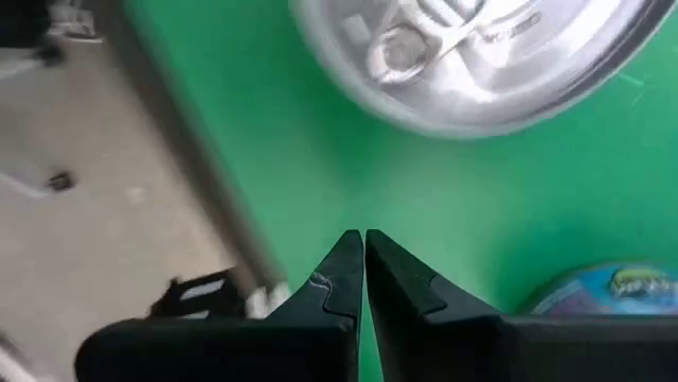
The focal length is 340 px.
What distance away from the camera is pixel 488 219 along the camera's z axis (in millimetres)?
146

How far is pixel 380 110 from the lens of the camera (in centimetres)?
12.7

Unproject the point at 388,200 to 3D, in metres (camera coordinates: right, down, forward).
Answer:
(0.021, 0.003, 0.144)

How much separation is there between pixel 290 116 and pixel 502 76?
0.250ft

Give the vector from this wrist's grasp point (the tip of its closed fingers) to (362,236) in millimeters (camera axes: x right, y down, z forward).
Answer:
(0, 1, 41)

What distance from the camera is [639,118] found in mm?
124

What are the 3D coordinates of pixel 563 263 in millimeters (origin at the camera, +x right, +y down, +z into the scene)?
(101, 32, 153)

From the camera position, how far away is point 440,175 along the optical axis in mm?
138

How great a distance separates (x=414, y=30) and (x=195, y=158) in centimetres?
9.6

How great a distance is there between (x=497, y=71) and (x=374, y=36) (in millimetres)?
44

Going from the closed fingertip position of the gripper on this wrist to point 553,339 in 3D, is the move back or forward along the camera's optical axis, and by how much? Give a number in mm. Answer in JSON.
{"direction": "back", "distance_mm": 74}

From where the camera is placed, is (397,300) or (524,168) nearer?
(397,300)

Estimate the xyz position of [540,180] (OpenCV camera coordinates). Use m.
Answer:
(0.081, -0.004, 0.136)

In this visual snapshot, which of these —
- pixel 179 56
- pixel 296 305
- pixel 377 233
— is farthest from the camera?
pixel 179 56

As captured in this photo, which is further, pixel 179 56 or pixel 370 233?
pixel 179 56

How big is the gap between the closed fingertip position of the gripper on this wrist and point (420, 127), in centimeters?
5.1

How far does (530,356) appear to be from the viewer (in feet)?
0.119

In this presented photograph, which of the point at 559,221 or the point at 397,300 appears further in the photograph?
the point at 559,221

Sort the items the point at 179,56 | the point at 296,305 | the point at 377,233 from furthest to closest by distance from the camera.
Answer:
1. the point at 179,56
2. the point at 377,233
3. the point at 296,305

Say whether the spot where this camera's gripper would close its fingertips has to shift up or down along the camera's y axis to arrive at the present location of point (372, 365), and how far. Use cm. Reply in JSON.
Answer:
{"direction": "down", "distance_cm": 7.8}

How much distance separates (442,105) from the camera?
12.3 cm

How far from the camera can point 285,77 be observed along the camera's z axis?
4.84 inches

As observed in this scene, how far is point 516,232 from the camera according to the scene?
14.7 centimetres

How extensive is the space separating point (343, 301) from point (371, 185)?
0.082 metres

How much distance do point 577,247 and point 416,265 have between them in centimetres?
11.3

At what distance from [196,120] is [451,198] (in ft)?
0.349

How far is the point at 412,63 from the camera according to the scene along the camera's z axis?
0.119m
